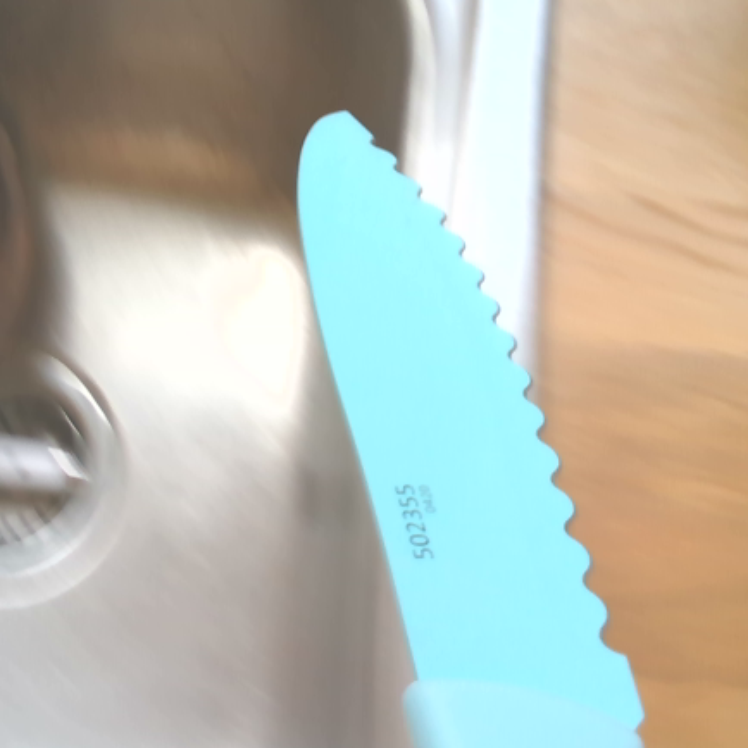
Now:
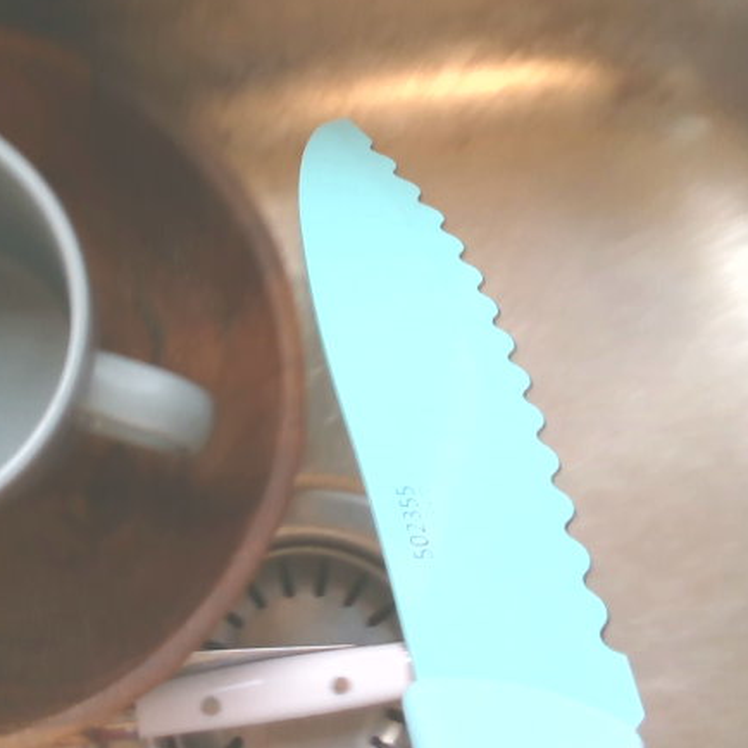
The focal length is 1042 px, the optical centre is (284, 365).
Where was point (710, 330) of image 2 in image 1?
[275, 304]
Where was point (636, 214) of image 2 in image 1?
[257, 232]
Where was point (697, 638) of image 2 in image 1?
[211, 464]
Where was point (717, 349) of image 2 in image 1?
[276, 315]
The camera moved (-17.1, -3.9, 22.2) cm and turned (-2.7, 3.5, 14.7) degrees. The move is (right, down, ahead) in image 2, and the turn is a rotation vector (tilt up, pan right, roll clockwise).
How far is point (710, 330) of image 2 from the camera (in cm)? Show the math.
In image 1: (275, 304)
Lens distortion: small
Corrected for the turn = (275, 304) rotated by (2.7, -3.5, -14.7) degrees = (190, 267)
Parallax in x = 190 - 710 = -520 px
Pixels from centre = 190 - 284 = -94 px
Depth = (focal length * move right - pixels from centre * move ahead) / parallax = (1042 * (-17.1) - (-94) * 22.2) / (-520) = (-17818.2 - (-2086.8)) / (-520) = -15731.4 / (-520) = 30.3 cm
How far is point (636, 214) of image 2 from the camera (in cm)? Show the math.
In image 1: (257, 232)
Lens distortion: small
Corrected for the turn = (257, 232) rotated by (2.7, -3.5, -14.7) degrees = (154, 201)
Parallax in x = 154 - 636 = -482 px
Pixels from centre = 154 - 284 = -130 px
Depth = (focal length * move right - pixels from centre * move ahead) / parallax = (1042 * (-17.1) - (-130) * 22.2) / (-482) = (-17818.2 - (-2886)) / (-482) = -14932.2 / (-482) = 31.0 cm
